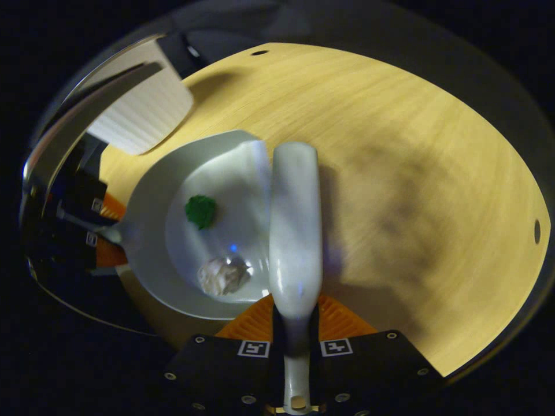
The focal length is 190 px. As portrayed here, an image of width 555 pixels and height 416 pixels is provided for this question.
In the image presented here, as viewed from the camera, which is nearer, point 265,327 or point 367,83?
point 265,327

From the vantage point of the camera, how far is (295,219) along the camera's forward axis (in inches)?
4.42

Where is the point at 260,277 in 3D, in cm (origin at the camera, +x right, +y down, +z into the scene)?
(-1.6, 7.0, 15.2)

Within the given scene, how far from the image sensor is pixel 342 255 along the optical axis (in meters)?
0.148

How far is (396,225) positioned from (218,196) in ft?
0.582

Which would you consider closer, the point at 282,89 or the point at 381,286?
the point at 381,286

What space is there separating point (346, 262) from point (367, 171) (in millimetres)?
101

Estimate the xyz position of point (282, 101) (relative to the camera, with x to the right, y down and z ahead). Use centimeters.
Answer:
(0.4, -16.6, 21.7)

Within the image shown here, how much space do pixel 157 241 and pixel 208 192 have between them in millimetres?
88

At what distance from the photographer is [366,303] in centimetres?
13.0

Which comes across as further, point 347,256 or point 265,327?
point 347,256

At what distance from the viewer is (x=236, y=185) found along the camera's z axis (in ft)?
0.594

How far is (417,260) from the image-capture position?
129 millimetres

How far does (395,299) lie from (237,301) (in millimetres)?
147

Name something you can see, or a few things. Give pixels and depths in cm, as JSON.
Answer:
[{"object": "hand broom", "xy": [295, 231], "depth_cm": 11.0}, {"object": "pale wood-grain tabletop", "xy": [426, 173], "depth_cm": 14.9}]

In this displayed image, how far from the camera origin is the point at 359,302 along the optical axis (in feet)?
0.433

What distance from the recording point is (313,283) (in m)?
0.101

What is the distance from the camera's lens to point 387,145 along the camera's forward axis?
0.549ft
